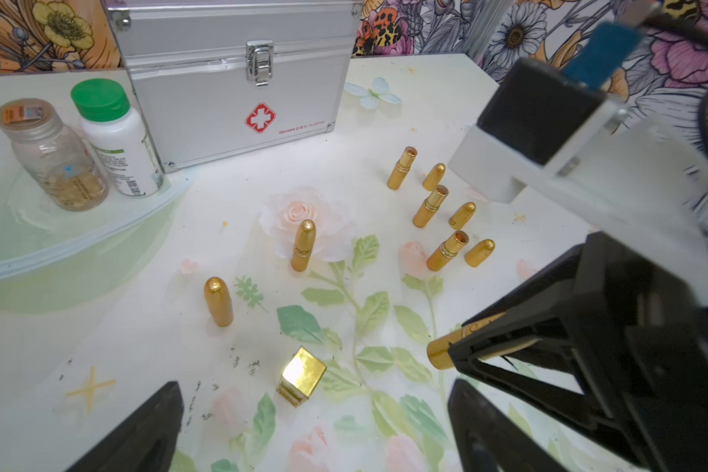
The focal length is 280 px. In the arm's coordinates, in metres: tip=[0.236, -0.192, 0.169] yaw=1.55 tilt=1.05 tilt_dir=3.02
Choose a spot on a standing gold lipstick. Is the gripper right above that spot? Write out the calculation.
Standing gold lipstick: at (304, 251)
Going straight down, the gripper lands at: (287, 417)
Gap right in the image ≈ 0.007 m
Gap up in the image ≈ 0.130 m
Image right, in the arm's axes = (cos(yaw), sin(yaw)) = (cos(1.55), sin(1.55)) = (0.021, 1.000)
Image up, in the arm's axes = (-sin(yaw), cos(yaw)) = (-1.000, 0.021)
Move = gap right × image right + gap up × image up = 0.007 × (0.021, 1.000) + 0.130 × (-1.000, 0.021) = (-0.130, 0.010) m
Target = tip + move = (0.236, -0.192) + (-0.130, 0.010) = (0.106, -0.182) m
Length of the move = √((-0.130)² + 0.010²) = 0.130 m
Lined up (within 0.02 m)? 0.130 ≥ 0.02, so no
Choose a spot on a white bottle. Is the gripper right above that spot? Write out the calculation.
White bottle: at (119, 145)
Going straight down, the gripper lands at: (287, 417)
Gap right in the image ≈ -0.174 m
Gap up in the image ≈ 0.205 m
Image right, in the arm's axes = (cos(yaw), sin(yaw)) = (cos(1.55), sin(1.55)) = (0.021, 1.000)
Image up, in the arm's axes = (-sin(yaw), cos(yaw)) = (-1.000, 0.021)
Move = gap right × image right + gap up × image up = -0.174 × (0.021, 1.000) + 0.205 × (-1.000, 0.021) = (-0.209, -0.170) m
Target = tip + move = (0.236, -0.192) + (-0.209, -0.170) = (0.027, -0.362) m
Length of the move = √((-0.209)² + (-0.170)²) = 0.269 m
Lined up (within 0.02 m)? 0.269 ≥ 0.02, so no
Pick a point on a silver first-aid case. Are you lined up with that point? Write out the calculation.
Silver first-aid case: at (206, 98)
Going straight down, the gripper lands at: (287, 417)
Gap right in the image ≈ -0.107 m
Gap up in the image ≈ 0.275 m
Image right, in the arm's axes = (cos(yaw), sin(yaw)) = (cos(1.55), sin(1.55)) = (0.021, 1.000)
Image up, in the arm's axes = (-sin(yaw), cos(yaw)) = (-1.000, 0.021)
Move = gap right × image right + gap up × image up = -0.107 × (0.021, 1.000) + 0.275 × (-1.000, 0.021) = (-0.277, -0.101) m
Target = tip + move = (0.236, -0.192) + (-0.277, -0.101) = (-0.041, -0.293) m
Length of the move = √((-0.277)² + (-0.101)²) = 0.295 m
Lined up (within 0.02 m)? 0.295 ≥ 0.02, so no
